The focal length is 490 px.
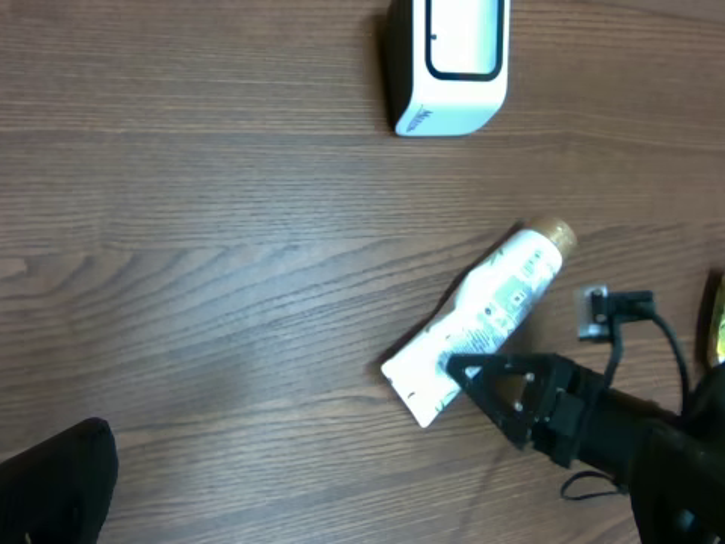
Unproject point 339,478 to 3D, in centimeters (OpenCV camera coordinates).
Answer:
(-1.8, 16.0, 37.8)

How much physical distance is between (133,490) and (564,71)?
545 millimetres

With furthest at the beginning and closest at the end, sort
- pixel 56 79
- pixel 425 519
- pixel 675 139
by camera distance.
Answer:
1. pixel 675 139
2. pixel 425 519
3. pixel 56 79

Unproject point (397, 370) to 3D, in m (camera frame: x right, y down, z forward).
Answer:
(0.028, 0.078, 0.387)

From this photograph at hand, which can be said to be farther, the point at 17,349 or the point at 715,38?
the point at 715,38

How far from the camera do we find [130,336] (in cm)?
34.0

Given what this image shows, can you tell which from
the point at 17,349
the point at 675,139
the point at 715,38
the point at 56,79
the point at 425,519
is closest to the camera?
the point at 17,349

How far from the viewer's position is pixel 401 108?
1.319 ft

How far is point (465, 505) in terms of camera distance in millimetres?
414

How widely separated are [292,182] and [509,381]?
0.24m

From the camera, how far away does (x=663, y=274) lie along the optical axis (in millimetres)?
531

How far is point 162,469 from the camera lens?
336 millimetres

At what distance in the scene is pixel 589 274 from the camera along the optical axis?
493 millimetres

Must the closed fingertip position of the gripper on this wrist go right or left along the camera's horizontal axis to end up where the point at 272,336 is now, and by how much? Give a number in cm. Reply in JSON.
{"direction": "left", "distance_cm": 6.8}

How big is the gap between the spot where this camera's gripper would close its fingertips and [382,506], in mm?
330

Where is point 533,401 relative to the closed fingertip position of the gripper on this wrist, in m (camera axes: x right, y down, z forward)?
(0.111, 0.050, 0.220)

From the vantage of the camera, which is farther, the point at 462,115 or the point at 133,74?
the point at 462,115

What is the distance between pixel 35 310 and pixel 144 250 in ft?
0.26

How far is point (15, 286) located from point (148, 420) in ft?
0.41

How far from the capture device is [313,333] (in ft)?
1.27

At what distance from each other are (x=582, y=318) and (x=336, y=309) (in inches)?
10.04

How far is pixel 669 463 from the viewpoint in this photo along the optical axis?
8.0 cm

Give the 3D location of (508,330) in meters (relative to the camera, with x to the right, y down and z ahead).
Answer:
(0.124, 0.049, 0.415)

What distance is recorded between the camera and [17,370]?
314mm

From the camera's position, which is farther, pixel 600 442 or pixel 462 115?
pixel 462 115

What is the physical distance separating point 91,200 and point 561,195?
41.8 cm

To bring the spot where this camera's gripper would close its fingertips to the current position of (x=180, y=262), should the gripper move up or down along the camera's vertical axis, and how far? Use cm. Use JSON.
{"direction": "up", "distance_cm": 4.1}
